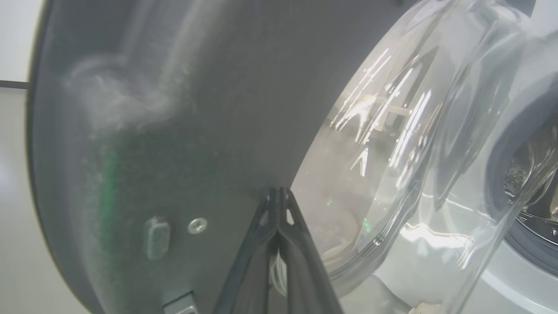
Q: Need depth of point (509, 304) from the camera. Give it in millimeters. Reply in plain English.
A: The distance between the lens and point (509, 304) is 361 mm.
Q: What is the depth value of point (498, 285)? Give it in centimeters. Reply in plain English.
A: The z-distance from the camera to point (498, 285) is 36.9 cm.
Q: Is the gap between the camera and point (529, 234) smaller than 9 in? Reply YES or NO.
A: NO
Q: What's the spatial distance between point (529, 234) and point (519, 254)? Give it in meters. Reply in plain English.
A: distance from point (529, 234) to point (519, 254) is roughly 0.039 m
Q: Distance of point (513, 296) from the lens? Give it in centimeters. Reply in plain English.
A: Looking through the camera, point (513, 296) is about 35.6 cm away.
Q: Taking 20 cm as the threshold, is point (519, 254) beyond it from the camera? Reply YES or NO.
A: YES
